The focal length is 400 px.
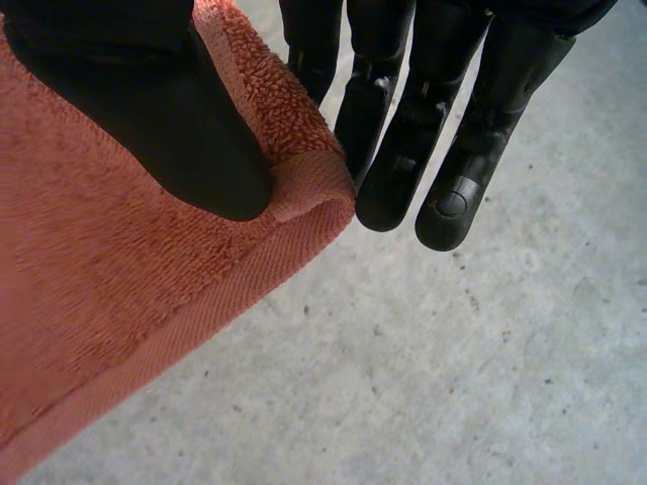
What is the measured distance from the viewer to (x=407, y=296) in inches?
23.52

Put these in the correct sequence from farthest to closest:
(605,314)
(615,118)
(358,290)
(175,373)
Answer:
(615,118) > (605,314) > (358,290) > (175,373)

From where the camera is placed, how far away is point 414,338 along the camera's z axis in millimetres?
583

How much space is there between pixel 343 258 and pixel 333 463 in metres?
0.271

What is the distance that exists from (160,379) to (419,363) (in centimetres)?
35.0

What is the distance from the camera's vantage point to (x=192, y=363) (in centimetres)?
49.0

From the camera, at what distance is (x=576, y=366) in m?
0.649

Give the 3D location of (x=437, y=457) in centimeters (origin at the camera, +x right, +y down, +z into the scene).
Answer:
(16.2, 30.2, 54.7)

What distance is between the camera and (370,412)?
538 mm

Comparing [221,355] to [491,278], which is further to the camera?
[491,278]

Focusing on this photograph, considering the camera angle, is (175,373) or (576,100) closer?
(175,373)

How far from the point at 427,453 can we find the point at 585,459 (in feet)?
0.901

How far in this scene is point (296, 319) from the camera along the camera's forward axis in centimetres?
54.2

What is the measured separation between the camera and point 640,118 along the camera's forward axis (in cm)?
85.8

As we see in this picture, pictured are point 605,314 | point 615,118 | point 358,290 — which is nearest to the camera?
point 358,290

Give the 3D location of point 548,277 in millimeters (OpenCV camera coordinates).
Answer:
(393, 66, 680)

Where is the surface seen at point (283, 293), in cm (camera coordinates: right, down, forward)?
(-5.0, 7.4, 54.6)

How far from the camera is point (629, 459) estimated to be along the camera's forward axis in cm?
63.0

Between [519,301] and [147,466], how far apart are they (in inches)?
22.93

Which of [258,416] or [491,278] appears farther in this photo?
[491,278]

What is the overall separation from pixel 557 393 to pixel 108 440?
641 mm

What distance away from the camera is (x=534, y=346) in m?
0.636

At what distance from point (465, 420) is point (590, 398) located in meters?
0.240
